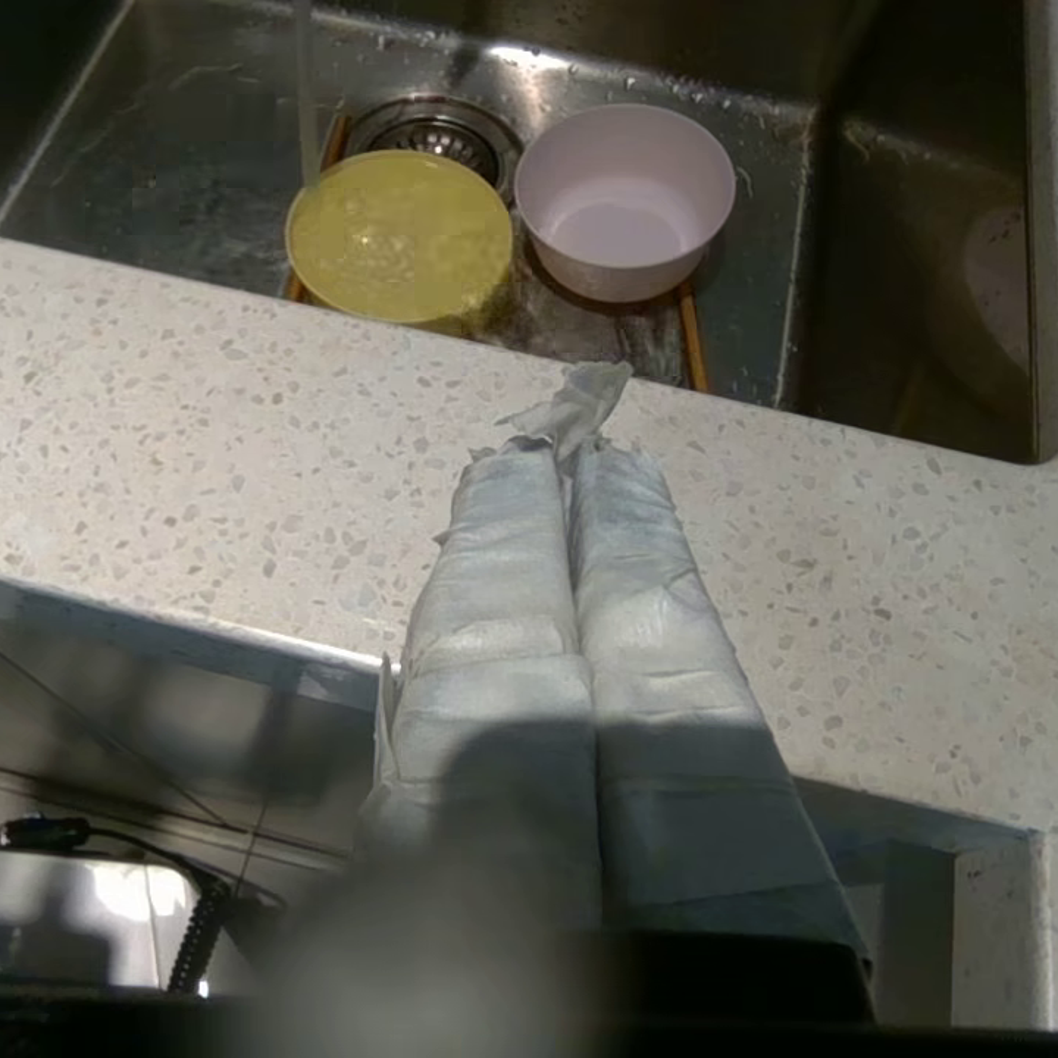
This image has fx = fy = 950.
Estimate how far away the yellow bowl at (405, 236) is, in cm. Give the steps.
Physical size: about 12.2 cm
Endpoints: (289, 217), (510, 254)
Size in the image = sqrt((510 - 289)^2 + (254 - 217)^2) = 224 px
Depth = focal length * physical size / size in the image = 950 * 12.2 / 224 = 51.7 cm
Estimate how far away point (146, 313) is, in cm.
26.9
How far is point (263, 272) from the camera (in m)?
0.540
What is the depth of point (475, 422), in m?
0.259
